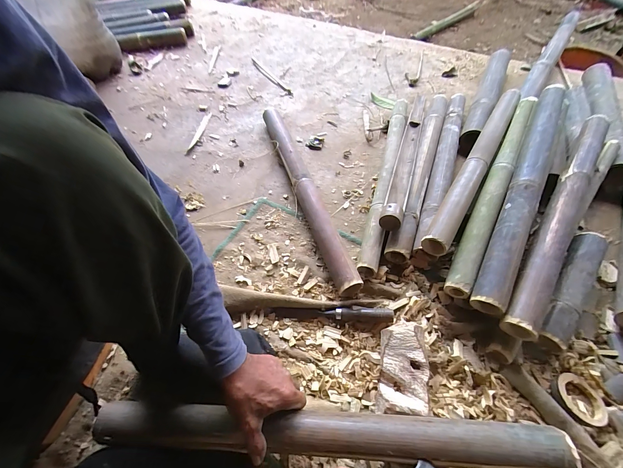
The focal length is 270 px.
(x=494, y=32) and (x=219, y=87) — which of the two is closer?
(x=219, y=87)

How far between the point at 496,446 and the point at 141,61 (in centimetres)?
153.2

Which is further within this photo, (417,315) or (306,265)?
(306,265)

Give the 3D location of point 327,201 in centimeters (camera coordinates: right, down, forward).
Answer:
(4.1, -8.5, 71.3)

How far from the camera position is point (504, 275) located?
1.549ft

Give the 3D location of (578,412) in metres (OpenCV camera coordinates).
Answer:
(0.411, 0.274, 0.420)

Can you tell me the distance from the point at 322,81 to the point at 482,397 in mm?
1072

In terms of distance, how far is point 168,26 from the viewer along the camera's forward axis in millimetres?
1216

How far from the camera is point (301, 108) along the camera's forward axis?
37.54 inches

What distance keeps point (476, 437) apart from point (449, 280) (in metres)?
0.236

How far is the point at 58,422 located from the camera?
44.4cm

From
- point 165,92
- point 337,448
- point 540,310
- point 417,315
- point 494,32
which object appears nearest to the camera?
point 337,448

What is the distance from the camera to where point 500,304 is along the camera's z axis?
1.483ft

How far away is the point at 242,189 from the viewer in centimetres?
73.9

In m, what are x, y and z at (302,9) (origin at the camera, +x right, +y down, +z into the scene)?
(-0.060, -1.528, 1.862)

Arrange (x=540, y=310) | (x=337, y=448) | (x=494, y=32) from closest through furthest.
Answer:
(x=337, y=448), (x=540, y=310), (x=494, y=32)

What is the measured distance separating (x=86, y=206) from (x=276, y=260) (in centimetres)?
46.1

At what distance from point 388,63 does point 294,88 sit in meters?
0.406

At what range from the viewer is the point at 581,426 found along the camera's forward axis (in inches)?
16.17

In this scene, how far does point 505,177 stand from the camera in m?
0.603

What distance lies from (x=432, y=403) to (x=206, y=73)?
128.1 centimetres

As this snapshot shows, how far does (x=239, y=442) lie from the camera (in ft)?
1.249

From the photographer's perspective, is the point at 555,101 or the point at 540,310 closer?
the point at 540,310
